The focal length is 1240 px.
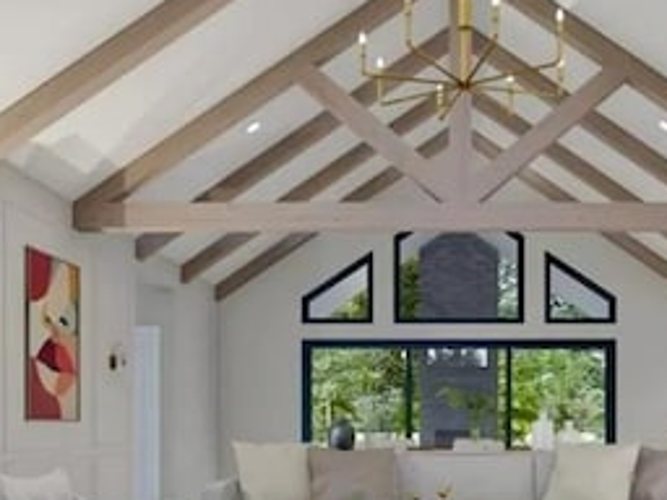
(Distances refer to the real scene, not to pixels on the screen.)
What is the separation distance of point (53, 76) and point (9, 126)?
0.40 meters

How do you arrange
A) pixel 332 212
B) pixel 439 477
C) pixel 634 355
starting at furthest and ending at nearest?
1. pixel 634 355
2. pixel 332 212
3. pixel 439 477

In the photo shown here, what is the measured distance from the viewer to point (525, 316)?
43.2 feet

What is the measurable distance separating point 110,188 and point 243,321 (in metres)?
4.78

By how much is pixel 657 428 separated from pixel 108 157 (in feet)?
23.4

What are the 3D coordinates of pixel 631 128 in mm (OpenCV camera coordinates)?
(2263, -922, 9316)

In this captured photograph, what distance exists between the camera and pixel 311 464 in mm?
6998

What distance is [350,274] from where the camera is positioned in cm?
1341

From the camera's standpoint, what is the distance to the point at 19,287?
26.3 feet

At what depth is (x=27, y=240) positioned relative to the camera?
321 inches

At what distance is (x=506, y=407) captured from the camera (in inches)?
518

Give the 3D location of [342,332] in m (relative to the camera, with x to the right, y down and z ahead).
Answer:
(0.10, 0.89, 13.36)

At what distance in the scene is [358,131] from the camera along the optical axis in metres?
8.31

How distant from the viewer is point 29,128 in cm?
707

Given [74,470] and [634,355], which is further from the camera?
[634,355]

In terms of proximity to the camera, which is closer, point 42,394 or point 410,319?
point 42,394

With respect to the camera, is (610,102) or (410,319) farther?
(410,319)

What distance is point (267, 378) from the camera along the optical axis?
13352 mm

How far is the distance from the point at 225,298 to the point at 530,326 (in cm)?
330

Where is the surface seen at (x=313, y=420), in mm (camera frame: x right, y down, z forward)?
(-207, 1841, 13349)

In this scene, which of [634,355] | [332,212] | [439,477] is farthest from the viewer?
[634,355]

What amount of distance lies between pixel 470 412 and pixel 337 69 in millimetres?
5185

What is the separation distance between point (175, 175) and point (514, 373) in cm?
531
